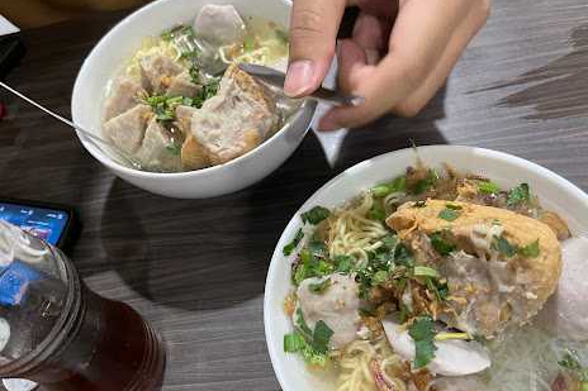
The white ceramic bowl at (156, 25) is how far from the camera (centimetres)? About 67.2 centimetres
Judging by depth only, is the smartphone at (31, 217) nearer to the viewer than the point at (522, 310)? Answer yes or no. No
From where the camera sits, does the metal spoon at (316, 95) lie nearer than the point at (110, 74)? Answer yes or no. Yes
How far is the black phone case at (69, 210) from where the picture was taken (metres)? About 0.635 metres
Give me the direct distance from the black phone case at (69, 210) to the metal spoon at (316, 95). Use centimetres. About 19.3 centimetres
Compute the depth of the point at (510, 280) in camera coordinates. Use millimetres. About 485 millimetres
